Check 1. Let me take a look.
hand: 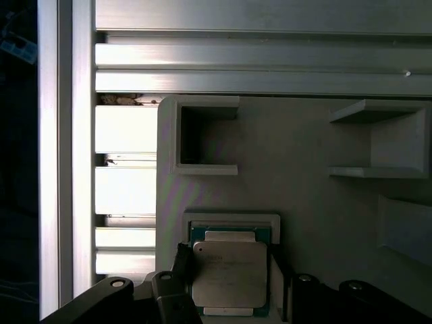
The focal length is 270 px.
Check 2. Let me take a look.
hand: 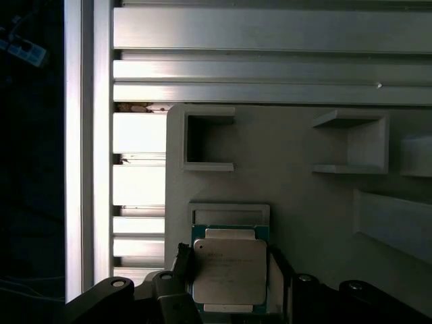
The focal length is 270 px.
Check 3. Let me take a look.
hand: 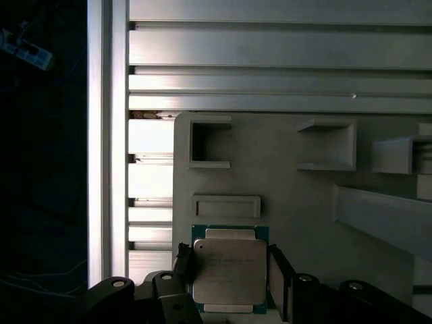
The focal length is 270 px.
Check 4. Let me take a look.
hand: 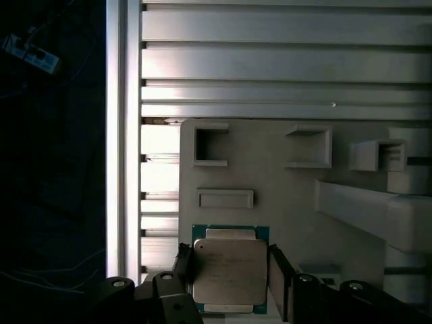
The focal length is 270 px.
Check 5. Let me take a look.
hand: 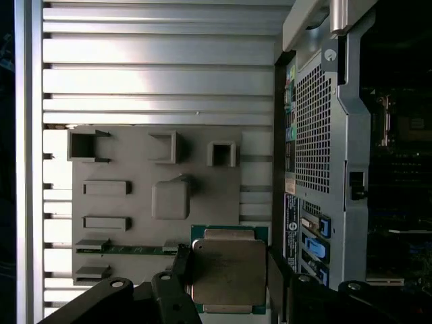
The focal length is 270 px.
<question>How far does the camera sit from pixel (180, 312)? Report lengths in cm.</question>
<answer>8.5</answer>
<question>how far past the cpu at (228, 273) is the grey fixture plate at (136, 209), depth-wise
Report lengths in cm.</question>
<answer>19.4</answer>
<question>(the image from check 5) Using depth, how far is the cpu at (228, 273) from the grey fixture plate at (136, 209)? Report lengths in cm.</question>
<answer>22.3</answer>
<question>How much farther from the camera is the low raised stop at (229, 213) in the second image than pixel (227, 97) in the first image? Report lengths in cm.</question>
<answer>5.7</answer>
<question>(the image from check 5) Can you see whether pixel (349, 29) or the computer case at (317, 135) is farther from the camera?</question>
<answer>computer case at (317, 135)</answer>
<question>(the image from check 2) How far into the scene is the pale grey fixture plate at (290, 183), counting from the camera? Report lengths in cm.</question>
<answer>19.8</answer>
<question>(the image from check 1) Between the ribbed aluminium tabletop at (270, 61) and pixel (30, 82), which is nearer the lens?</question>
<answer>ribbed aluminium tabletop at (270, 61)</answer>
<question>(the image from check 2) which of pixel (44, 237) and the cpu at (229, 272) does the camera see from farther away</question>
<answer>pixel (44, 237)</answer>
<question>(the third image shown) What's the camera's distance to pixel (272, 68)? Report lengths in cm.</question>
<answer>24.0</answer>
